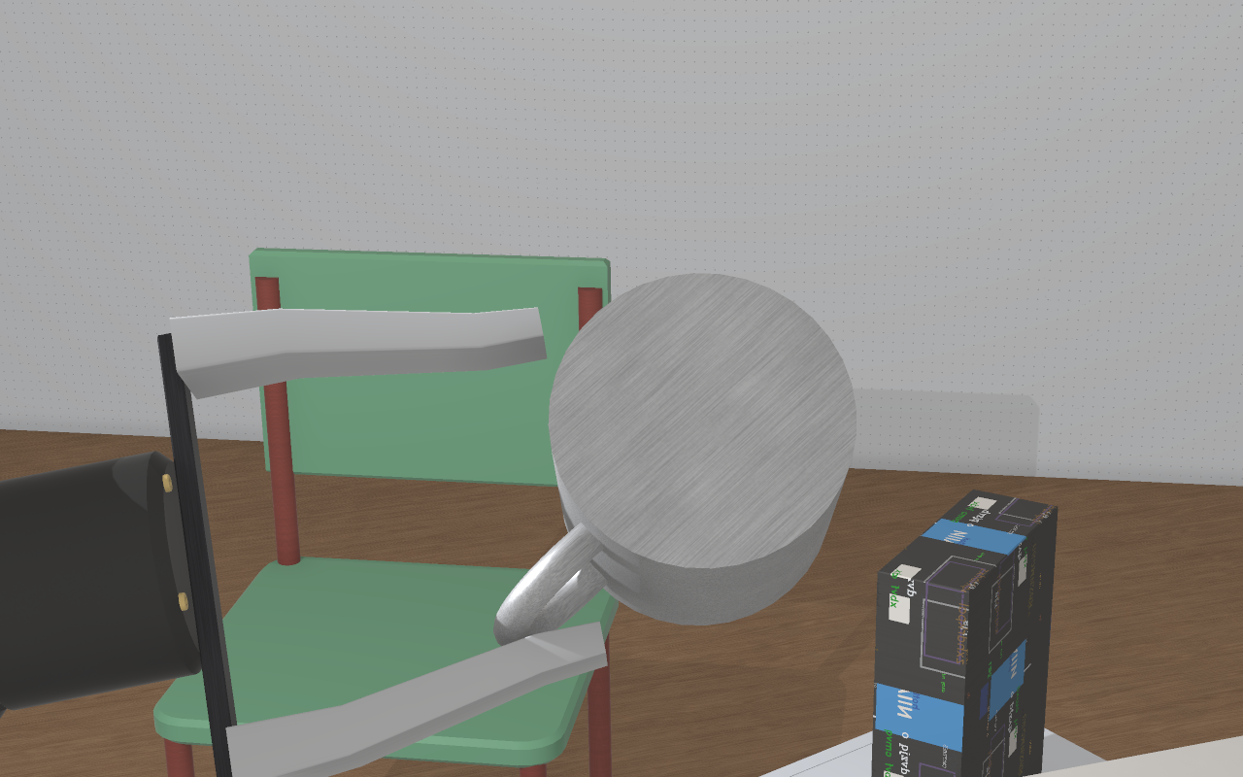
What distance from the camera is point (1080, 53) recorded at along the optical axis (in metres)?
3.607

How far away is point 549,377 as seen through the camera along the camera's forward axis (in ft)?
7.617

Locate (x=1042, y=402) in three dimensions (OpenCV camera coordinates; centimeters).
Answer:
(80.0, 2.7, 383.5)

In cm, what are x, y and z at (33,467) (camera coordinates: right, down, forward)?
(-116.8, 15.7, 401.1)

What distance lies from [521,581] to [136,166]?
3576 mm

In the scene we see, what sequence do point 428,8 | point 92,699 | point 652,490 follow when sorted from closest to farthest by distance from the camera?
1. point 652,490
2. point 92,699
3. point 428,8

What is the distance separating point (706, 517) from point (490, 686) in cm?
7.7

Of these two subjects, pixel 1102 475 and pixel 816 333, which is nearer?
pixel 816 333

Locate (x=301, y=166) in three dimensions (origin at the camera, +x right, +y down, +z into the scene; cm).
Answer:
(-62.1, -43.0, 391.6)

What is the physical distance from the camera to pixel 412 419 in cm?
236.7

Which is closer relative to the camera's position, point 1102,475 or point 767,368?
point 767,368

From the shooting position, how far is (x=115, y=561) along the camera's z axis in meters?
0.543

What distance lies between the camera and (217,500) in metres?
3.836

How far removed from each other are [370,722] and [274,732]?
0.026 m

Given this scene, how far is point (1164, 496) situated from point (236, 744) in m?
3.428

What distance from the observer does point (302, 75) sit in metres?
3.854

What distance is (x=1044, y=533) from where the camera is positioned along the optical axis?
1420 mm

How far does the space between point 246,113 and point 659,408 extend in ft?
11.397

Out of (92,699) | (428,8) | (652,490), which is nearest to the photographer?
(652,490)

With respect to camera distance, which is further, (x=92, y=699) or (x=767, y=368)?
(x=92, y=699)

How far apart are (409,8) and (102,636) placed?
131.22 inches

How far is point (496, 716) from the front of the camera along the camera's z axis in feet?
6.840

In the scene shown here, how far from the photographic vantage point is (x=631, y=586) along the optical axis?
0.577m
